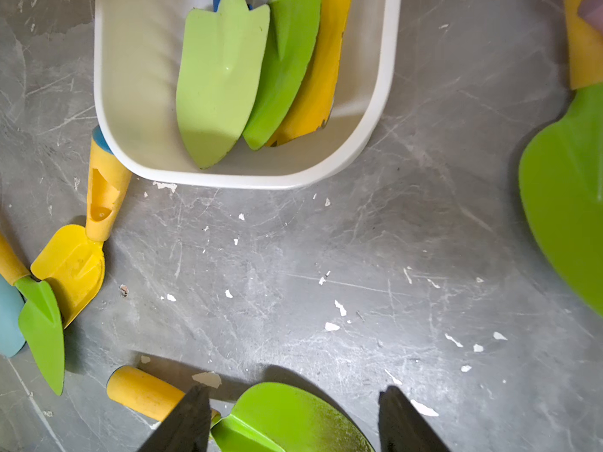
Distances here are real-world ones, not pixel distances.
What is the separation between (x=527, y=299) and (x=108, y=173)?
25.7 centimetres

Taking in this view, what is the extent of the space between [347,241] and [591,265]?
120mm

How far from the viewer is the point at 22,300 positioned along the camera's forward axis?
0.280 m

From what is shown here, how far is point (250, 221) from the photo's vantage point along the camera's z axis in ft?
0.690

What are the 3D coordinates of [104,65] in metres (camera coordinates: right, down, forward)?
(-0.113, -0.086, 0.162)

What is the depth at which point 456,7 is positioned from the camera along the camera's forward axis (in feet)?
0.571

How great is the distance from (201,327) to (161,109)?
154mm

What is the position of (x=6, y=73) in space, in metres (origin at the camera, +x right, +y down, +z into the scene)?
(-0.299, -0.144, 0.279)

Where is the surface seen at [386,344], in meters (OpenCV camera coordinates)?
(0.054, 0.071, 0.186)

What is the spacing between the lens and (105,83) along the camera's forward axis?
6.40 inches

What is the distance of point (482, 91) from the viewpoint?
0.171m

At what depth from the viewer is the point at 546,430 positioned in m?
0.165

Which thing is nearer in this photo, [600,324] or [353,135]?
[353,135]

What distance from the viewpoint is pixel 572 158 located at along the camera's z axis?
158 millimetres

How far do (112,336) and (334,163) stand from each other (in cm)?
25.2

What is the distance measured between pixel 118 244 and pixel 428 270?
0.809 feet

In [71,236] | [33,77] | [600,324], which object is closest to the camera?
[600,324]

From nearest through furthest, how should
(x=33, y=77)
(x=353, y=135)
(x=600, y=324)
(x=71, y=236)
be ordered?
(x=353, y=135)
(x=600, y=324)
(x=71, y=236)
(x=33, y=77)

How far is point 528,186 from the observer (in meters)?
0.160

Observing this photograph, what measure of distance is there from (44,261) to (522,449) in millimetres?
384

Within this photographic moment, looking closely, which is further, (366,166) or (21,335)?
(21,335)

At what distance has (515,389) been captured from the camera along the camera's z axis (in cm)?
16.8

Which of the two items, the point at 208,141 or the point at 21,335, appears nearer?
the point at 208,141
